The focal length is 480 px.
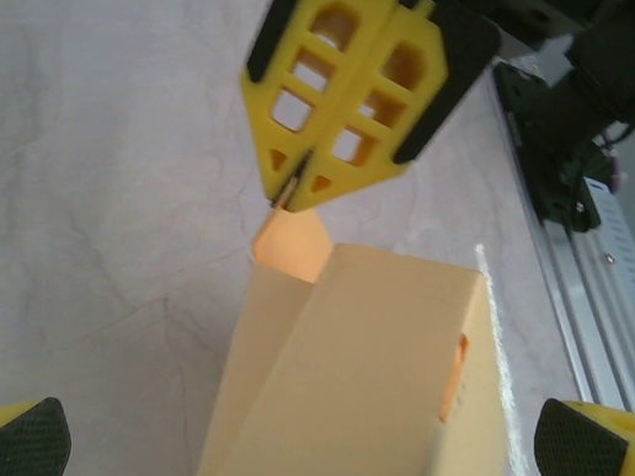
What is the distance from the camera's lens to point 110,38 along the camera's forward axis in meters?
0.320

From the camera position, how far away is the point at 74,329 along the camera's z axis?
0.218 meters

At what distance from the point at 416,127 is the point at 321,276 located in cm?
4.6

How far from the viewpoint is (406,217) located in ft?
1.154

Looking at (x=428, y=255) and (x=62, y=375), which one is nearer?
(x=62, y=375)

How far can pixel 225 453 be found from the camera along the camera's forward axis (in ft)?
0.355

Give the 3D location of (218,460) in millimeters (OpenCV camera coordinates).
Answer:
(-23, 51, 108)

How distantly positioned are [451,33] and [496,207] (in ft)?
1.027

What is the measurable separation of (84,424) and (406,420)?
16.1cm

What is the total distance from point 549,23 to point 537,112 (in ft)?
1.136

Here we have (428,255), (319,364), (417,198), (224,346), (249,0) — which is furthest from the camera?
(249,0)

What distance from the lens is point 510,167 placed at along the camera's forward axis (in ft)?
1.455

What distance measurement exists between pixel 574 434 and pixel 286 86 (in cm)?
9.7

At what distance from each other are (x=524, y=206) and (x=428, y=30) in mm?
344

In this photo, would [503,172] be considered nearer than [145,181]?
No

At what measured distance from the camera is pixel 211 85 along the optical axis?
1.107 ft

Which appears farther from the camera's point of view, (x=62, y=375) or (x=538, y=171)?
(x=538, y=171)

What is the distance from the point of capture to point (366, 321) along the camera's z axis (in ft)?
0.383

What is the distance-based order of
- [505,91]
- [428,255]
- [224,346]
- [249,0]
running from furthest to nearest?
1. [505,91]
2. [249,0]
3. [428,255]
4. [224,346]

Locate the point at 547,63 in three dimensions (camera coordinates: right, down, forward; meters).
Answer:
(0.272, -0.207, 0.584)

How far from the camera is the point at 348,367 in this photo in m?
0.110

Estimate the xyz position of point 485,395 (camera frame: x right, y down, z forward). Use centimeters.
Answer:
(4.4, 4.1, 12.8)

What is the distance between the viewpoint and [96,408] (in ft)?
0.674
